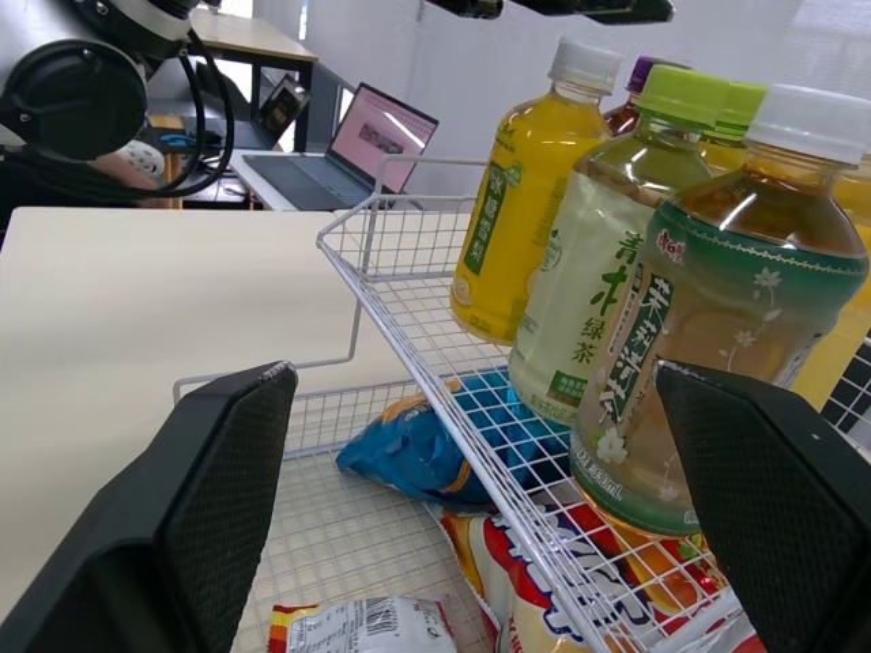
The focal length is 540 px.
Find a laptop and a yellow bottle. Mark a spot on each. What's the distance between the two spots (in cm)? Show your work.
Laptop: at (379, 125), depth ≈ 121.4 cm
Yellow bottle: at (551, 129), depth ≈ 23.6 cm
Offset in the image plane ≈ 41.5 cm
Depth offset = 121.4 - 23.6 = 97.8 cm
Straight-line distance = √(offset in the image plane² + depth offset²) = √(41.5² + 97.8²) = 106.2 cm
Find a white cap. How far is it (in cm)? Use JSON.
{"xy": [809, 121], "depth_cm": 13.7}
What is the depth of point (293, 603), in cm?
28.7
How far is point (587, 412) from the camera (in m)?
0.199
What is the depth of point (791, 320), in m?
0.142
